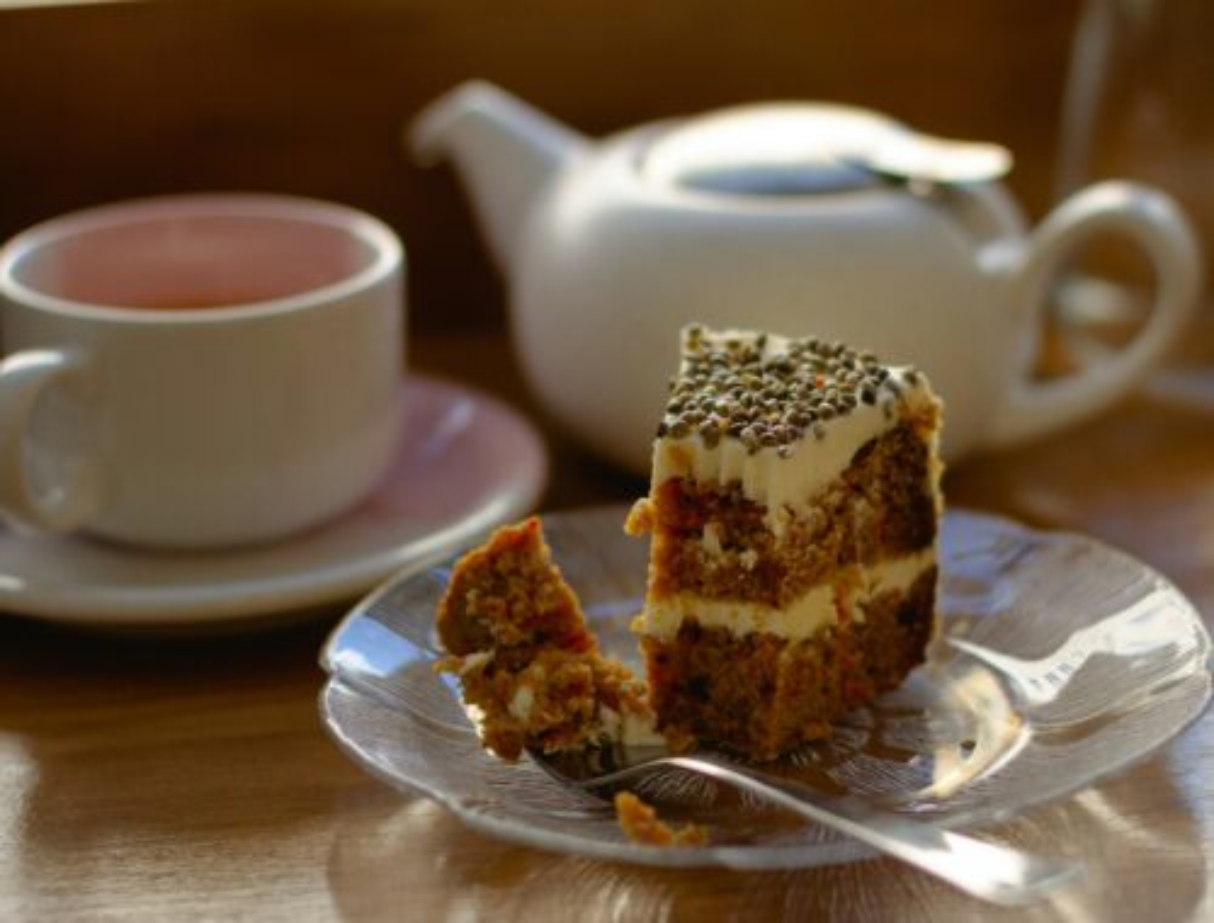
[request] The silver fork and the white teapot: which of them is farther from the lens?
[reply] The white teapot
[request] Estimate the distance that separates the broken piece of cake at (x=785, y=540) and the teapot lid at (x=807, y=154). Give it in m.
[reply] ~0.161 meters
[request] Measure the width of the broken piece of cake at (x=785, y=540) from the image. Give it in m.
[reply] ~0.070 meters
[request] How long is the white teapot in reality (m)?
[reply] ~0.209 meters
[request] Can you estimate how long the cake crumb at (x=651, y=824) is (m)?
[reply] ~0.020 meters
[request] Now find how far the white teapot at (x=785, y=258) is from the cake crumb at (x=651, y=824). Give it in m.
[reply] ~0.190 meters
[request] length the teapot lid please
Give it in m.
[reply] ~0.097 meters
